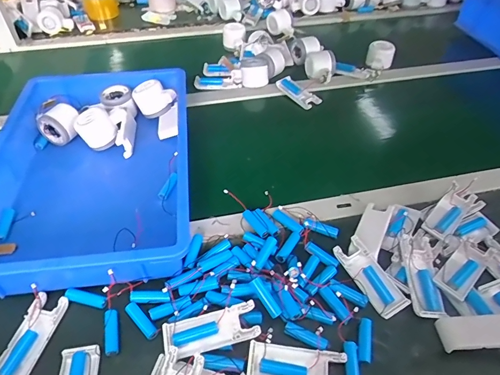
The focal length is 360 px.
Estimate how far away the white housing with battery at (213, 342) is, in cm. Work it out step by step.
Edge pixels: (164, 352), (259, 326)
Actual size ≈ 11.1 cm
Apparent size = sqrt((259 - 164)^2 + (352 - 326)^2) = 98 px
Distance = focal length * actual size / apparent size = 360 * 11.1 / 98 = 40.8 cm
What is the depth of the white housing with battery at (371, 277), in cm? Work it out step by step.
Edge pixels: (335, 246), (393, 316)
Actual size ≈ 11.7 cm
Apparent size = sqrt((393 - 335)^2 + (316 - 246)^2) = 91 px
Distance = focal length * actual size / apparent size = 360 * 11.7 / 91 = 46.3 cm
